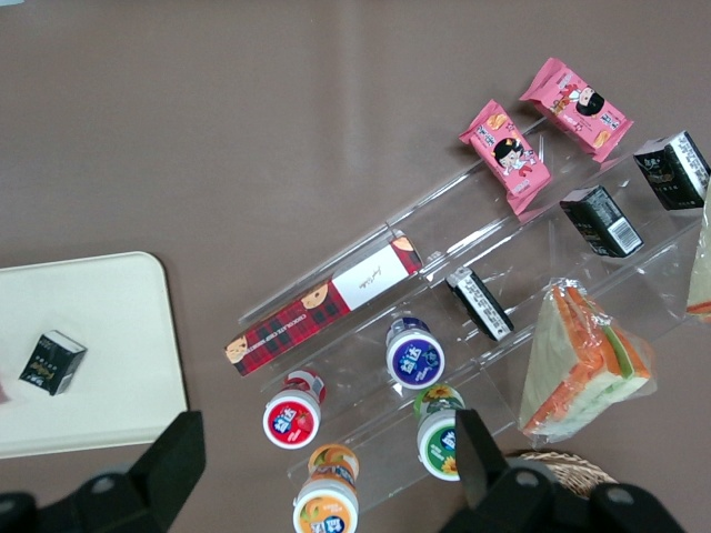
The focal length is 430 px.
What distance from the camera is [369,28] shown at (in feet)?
1.78

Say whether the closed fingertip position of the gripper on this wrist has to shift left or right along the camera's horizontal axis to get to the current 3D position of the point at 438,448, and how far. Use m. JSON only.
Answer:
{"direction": "right", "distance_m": 0.073}

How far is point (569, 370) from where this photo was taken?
0.34 m

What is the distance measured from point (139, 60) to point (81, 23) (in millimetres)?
88

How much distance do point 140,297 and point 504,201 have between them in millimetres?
505

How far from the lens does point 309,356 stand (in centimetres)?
57.2

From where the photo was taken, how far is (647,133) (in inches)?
21.36

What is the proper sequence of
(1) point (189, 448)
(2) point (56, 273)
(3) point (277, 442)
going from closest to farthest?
(1) point (189, 448) → (3) point (277, 442) → (2) point (56, 273)

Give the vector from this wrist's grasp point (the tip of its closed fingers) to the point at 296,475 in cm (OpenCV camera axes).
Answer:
(-7.4, 21.9, 40.0)

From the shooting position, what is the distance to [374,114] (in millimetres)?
552

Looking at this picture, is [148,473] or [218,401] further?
[218,401]

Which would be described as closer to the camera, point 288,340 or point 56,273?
point 288,340

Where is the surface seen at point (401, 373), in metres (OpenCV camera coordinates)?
(0.039, 0.102, 0.410)

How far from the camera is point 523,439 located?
58.1cm

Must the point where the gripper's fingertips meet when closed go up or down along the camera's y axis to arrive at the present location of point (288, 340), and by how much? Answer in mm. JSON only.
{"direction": "down", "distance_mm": 27}

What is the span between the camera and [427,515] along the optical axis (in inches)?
23.50

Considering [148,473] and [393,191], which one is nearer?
[148,473]

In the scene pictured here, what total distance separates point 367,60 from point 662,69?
37.3cm

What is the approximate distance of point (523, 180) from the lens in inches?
19.25

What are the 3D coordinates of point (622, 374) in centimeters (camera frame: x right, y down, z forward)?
(19.5, 8.0, 31.5)

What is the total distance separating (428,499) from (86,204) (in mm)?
621

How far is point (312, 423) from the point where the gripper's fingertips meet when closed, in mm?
279

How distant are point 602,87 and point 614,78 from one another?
18 mm

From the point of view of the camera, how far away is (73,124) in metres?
0.57

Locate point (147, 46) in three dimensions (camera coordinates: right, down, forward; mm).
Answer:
(-278, -289, 554)

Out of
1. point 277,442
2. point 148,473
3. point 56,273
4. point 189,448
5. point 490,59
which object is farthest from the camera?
point 56,273

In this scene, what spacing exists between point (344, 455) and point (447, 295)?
0.25m
